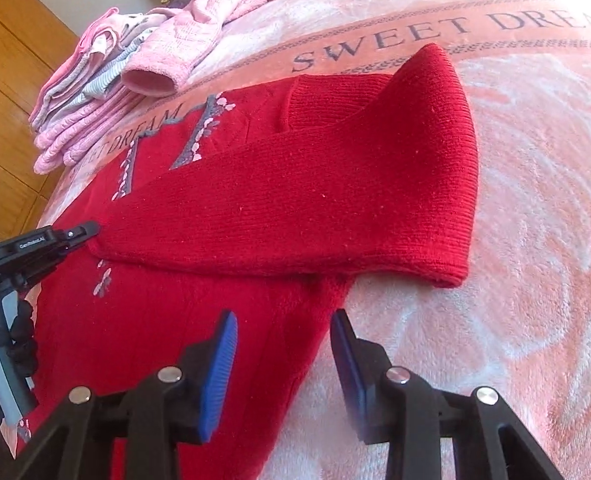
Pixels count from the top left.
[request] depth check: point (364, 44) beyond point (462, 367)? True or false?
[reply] True
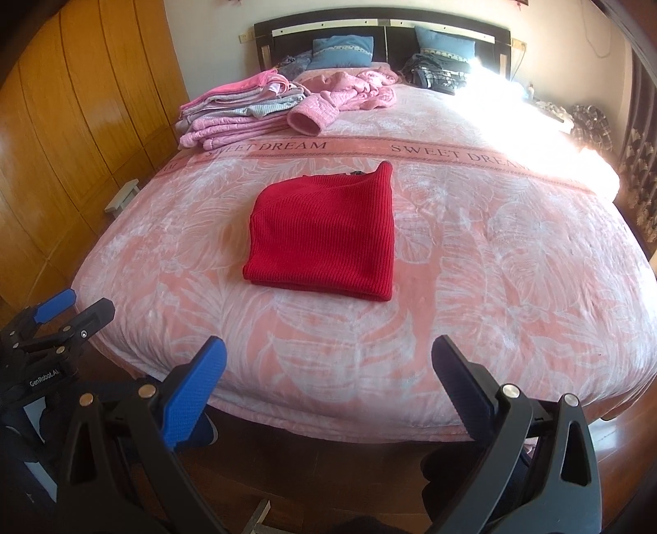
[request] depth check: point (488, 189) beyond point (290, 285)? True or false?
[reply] True
